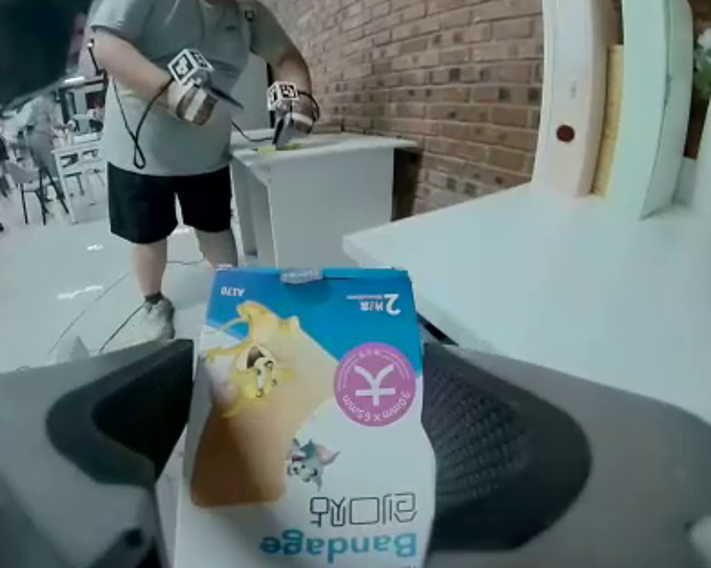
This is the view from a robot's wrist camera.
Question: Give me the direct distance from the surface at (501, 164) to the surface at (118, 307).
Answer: 1781 millimeters.

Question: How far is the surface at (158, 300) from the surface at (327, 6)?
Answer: 1701 millimeters.

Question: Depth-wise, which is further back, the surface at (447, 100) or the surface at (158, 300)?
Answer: The surface at (158, 300).

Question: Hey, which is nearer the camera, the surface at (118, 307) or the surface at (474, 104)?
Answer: The surface at (474, 104).

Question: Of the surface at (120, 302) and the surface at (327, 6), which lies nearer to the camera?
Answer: The surface at (327, 6).

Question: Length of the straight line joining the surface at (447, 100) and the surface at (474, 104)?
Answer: 104 millimeters.

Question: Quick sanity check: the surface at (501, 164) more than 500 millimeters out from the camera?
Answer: Yes.

